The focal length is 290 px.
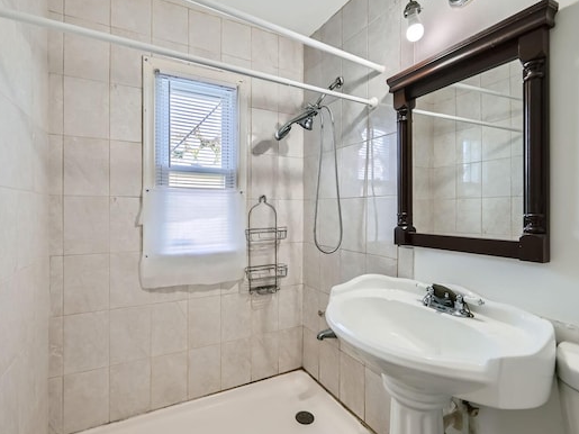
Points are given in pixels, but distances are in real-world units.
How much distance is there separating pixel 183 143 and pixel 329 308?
1238 mm

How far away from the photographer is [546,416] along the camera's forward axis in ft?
2.98

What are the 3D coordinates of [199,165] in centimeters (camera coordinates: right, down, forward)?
(-56, -31, 171)

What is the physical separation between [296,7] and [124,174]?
4.64 ft

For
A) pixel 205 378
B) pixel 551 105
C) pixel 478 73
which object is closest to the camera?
pixel 551 105

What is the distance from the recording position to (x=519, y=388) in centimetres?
76

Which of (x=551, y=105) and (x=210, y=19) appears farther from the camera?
(x=210, y=19)

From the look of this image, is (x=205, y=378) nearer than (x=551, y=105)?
No

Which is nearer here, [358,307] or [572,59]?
[572,59]

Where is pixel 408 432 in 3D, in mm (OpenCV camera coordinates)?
(396, 724, 1012)

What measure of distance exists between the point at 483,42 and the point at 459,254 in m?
0.78

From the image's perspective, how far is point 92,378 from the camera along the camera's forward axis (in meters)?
1.48

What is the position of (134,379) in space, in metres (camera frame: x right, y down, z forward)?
(-0.88, 0.91, 1.58)

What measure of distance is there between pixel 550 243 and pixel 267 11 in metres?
1.81

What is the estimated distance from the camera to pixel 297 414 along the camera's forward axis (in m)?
1.71

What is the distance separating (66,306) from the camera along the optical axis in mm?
1410

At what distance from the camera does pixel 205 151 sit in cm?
172

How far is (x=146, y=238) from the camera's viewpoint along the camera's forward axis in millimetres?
1564

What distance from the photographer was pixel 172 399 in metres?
1.68

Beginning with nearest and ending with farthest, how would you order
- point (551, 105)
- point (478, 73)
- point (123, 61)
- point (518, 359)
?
point (518, 359) < point (551, 105) < point (478, 73) < point (123, 61)

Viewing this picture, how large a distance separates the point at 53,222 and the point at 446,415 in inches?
76.5

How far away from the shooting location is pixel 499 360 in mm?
738

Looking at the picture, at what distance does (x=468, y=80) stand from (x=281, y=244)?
1345mm
